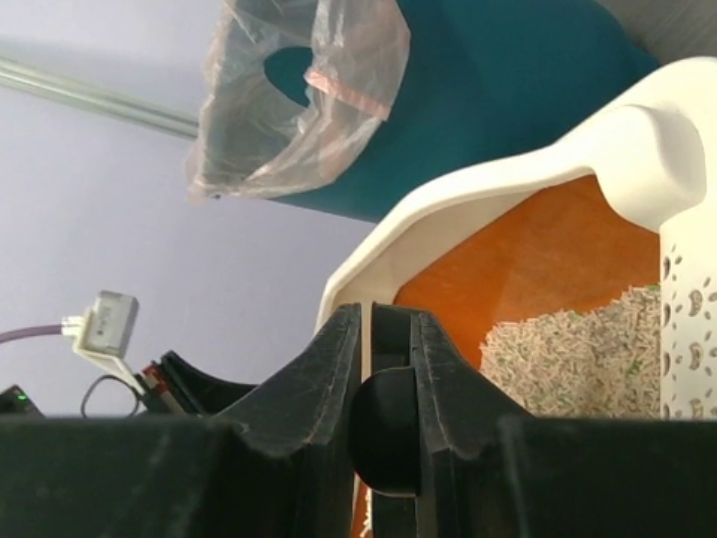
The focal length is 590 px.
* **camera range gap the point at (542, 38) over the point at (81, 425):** 12 in.
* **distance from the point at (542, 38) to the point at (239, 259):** 26 in.
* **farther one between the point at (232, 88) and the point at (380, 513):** The point at (232, 88).
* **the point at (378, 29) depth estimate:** 12 in.
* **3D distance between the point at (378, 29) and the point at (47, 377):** 27 in.
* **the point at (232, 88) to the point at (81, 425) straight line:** 12 in.
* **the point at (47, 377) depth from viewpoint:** 30 in.
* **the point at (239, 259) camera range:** 36 in.
